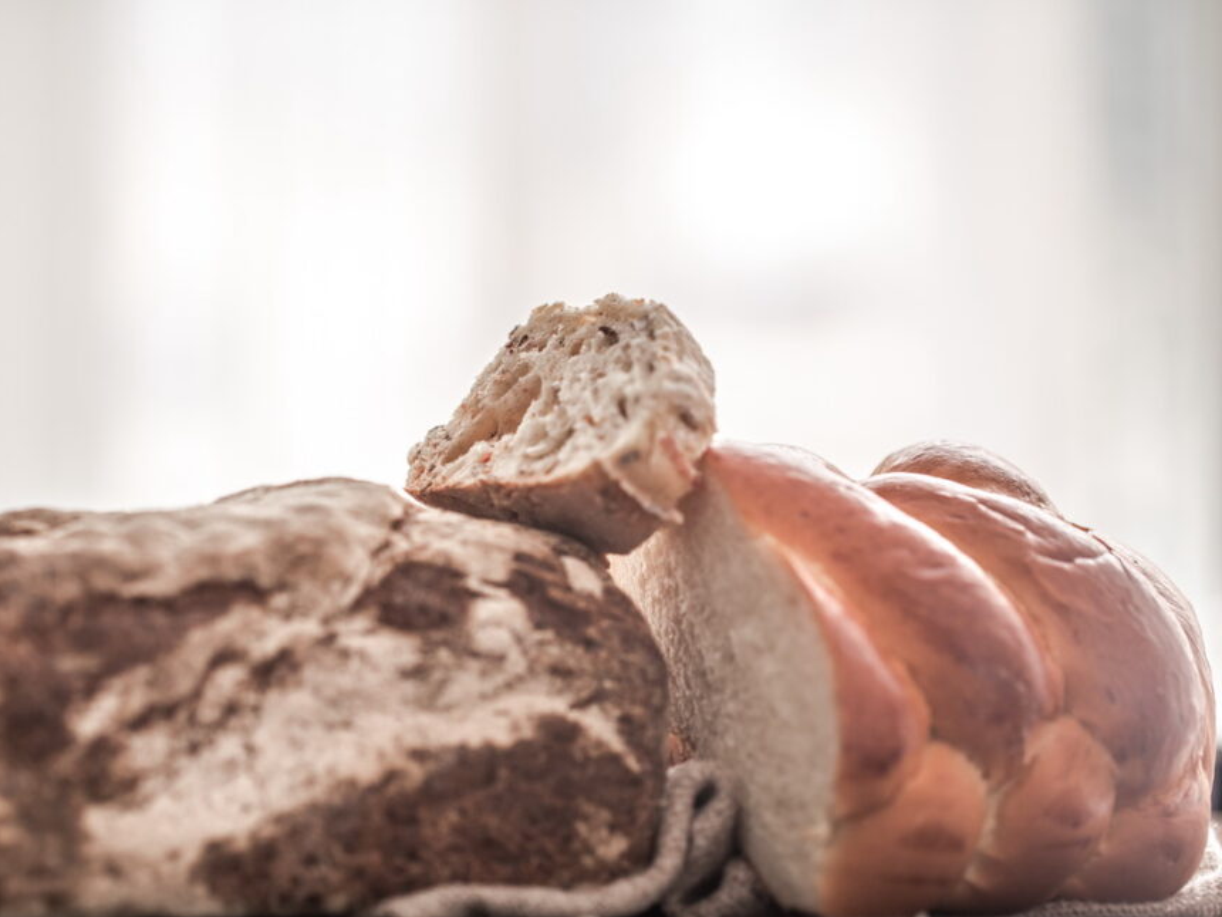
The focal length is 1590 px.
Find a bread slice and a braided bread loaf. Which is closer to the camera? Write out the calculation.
Bread slice: at (577, 427), depth ≈ 40.1 cm
Braided bread loaf: at (928, 684), depth ≈ 35.6 cm
Depths: 35.6 < 40.1
Closer: braided bread loaf
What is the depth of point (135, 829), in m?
0.33
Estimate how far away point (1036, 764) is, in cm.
36.3
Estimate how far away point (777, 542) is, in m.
0.37
